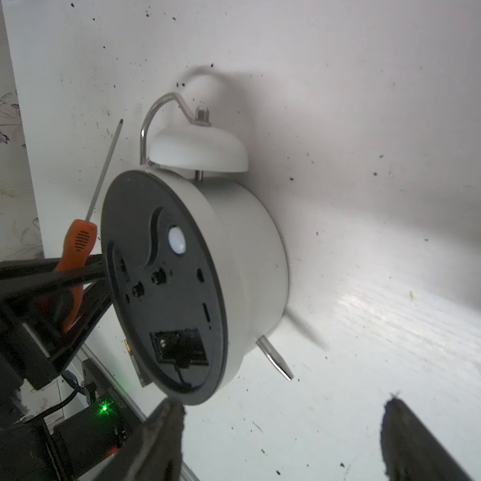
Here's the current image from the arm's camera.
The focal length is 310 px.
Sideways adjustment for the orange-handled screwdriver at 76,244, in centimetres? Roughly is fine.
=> left 14
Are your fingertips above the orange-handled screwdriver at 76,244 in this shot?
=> no
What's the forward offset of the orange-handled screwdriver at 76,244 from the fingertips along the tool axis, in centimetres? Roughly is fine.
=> 13
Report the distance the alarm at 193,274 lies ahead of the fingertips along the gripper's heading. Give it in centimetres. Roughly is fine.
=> 6
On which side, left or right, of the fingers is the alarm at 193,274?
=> left
